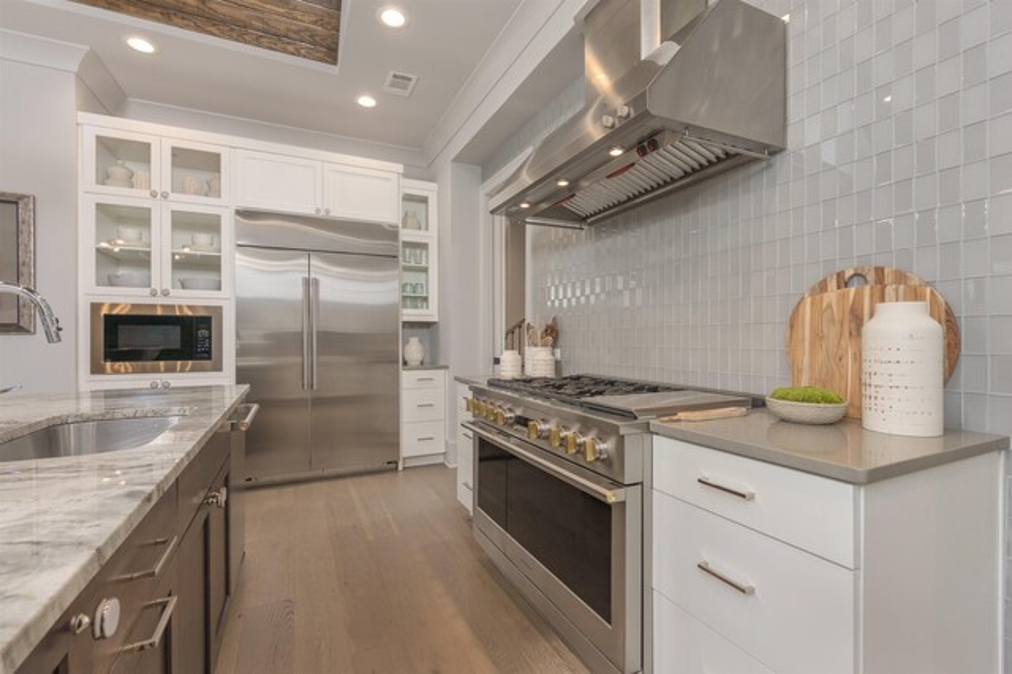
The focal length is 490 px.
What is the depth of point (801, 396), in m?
1.338
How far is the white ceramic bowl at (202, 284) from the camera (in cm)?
350.6
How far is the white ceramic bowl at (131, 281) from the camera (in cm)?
331.2
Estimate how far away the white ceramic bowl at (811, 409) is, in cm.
131.4
